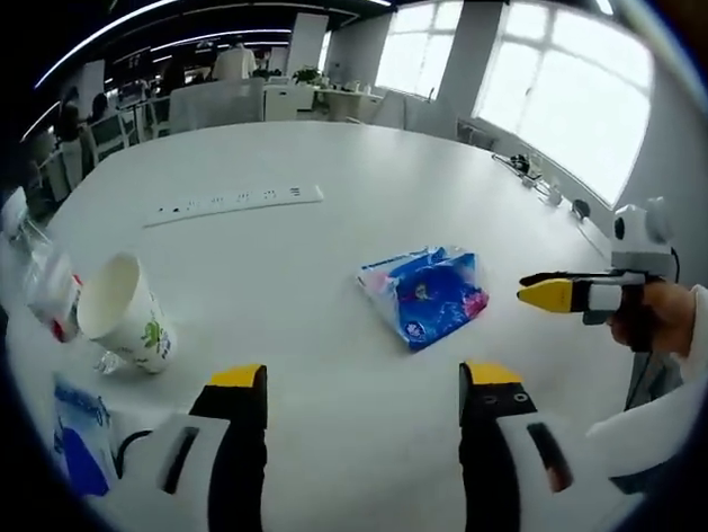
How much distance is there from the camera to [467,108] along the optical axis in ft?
6.446

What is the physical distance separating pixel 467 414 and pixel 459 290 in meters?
0.199

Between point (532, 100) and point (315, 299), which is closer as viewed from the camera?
point (315, 299)

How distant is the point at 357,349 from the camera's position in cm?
19.5

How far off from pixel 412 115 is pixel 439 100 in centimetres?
181.2

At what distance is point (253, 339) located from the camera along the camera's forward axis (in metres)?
0.183

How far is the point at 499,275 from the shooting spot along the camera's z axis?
30.2cm

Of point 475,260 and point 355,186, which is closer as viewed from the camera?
point 475,260

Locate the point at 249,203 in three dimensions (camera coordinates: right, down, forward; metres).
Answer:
(-0.156, -0.092, 0.320)

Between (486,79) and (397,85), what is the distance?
172.0cm

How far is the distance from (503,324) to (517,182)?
2.821ft

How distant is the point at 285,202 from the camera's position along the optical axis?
0.334m

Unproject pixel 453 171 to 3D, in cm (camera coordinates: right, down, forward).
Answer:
(28.5, -27.2, 60.6)

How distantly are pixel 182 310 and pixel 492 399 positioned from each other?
24.7cm

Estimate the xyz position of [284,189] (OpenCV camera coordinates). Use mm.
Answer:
(-114, -123, 360)

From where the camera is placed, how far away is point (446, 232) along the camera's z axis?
35.3cm

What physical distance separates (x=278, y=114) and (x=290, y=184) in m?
2.798

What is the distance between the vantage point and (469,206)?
450 mm

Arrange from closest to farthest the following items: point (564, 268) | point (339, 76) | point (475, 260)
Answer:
point (475, 260) → point (564, 268) → point (339, 76)

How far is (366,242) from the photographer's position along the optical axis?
0.299m

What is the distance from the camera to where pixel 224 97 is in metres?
0.707

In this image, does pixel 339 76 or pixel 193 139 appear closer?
pixel 193 139

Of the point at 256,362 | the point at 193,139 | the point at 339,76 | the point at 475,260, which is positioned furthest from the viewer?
the point at 339,76
